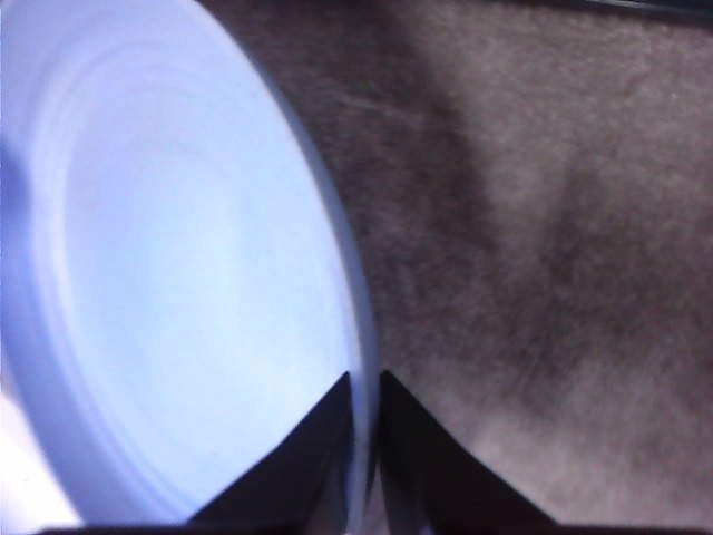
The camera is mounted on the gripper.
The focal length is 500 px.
- estimated depth of pixel (333, 77): 12.8 centimetres
- pixel (71, 455) z-depth: 20.0 centimetres
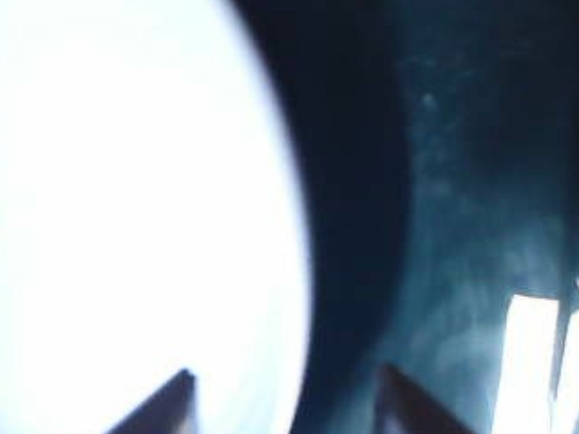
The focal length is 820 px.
- estimated depth of pixel (174, 76): 19.0 centimetres
- pixel (80, 270) z-depth: 22.9 centimetres
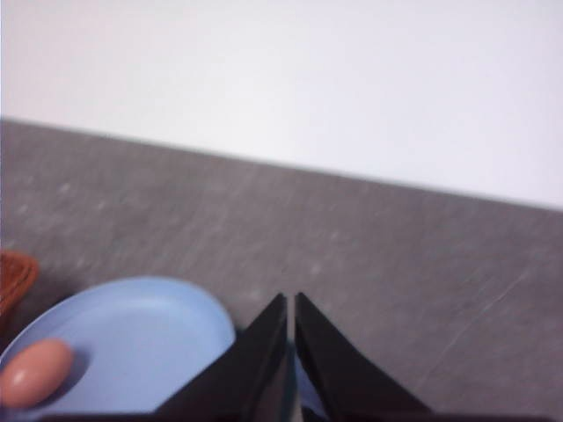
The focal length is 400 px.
- estimated depth of pixel (139, 167): 70.4 centimetres
- pixel (84, 61) z-depth: 73.5 centimetres
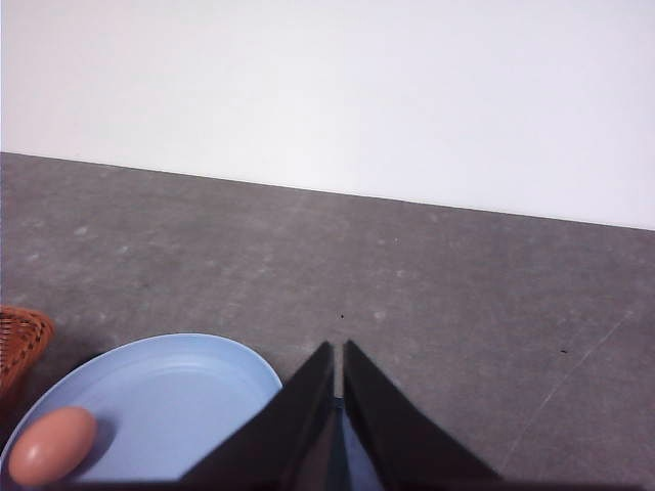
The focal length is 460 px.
- estimated depth of pixel (228, 308): 50.4 centimetres
- pixel (186, 73) z-depth: 70.1 centimetres
